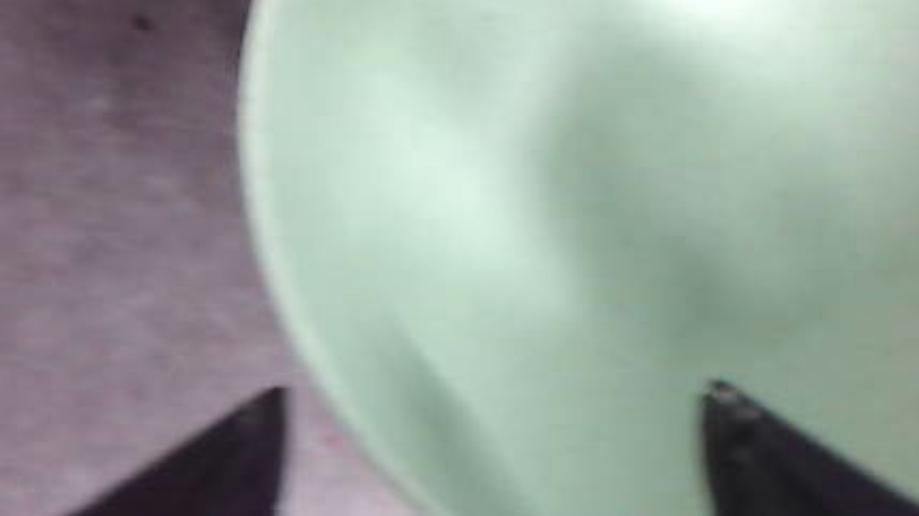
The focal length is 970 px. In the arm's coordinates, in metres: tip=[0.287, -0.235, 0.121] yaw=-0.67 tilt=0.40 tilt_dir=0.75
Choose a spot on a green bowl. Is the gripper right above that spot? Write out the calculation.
Green bowl: at (716, 133)
Where the gripper would land: (480, 376)
Gap right in the picture ~ 0.055 m
Gap up in the picture ~ 0.050 m
Picture right, in the arm's axes = (cos(yaw), sin(yaw)) = (cos(-0.67), sin(-0.67)) = (0.784, -0.621)
Picture up, in the arm's axes = (-sin(yaw), cos(yaw)) = (0.621, 0.784)
Move = gap right * picture right + gap up * picture up = 0.055 * (0.784, -0.621) + 0.050 * (0.621, 0.784) = (0.074, 0.005) m
Target = tip + move = (0.287, -0.235) + (0.074, 0.005) = (0.361, -0.230) m
Distance to move = sqrt(0.074**2 + 0.005**2) = 0.074 m
Lined up (within 0.02 m)? 0.074 >= 0.02, so no
